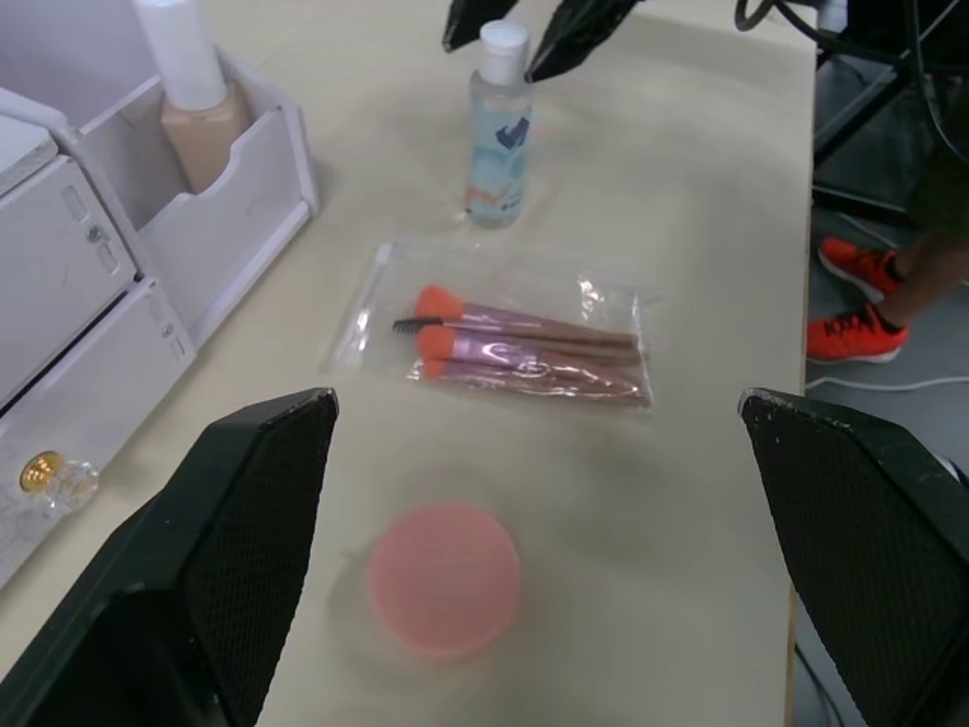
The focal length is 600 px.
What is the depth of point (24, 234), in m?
0.17
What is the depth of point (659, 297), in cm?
31.4
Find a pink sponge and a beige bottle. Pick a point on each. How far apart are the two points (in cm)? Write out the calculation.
Pink sponge: at (445, 576), depth ~ 20.8 cm
Beige bottle: at (203, 109), depth ~ 26.4 cm
Gap across the image ~ 21.7 cm
Depth gap = 26.4 - 20.8 = 5.6 cm
Total distance = sqrt(gap across the image**2 + depth gap**2) = sqrt(21.7**2 + 5.6**2) = 22.4 cm
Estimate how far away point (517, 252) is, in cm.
33.3
